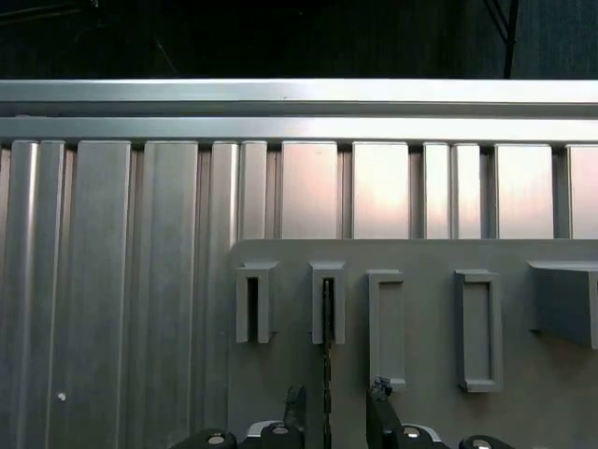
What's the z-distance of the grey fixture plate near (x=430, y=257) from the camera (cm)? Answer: Looks like 19.6 cm.
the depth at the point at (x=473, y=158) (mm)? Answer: It's 205 mm away.
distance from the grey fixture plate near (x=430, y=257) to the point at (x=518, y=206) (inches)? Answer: 2.3 in or so.
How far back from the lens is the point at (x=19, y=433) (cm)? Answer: Roughly 20.3 cm.
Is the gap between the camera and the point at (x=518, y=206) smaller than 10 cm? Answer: no
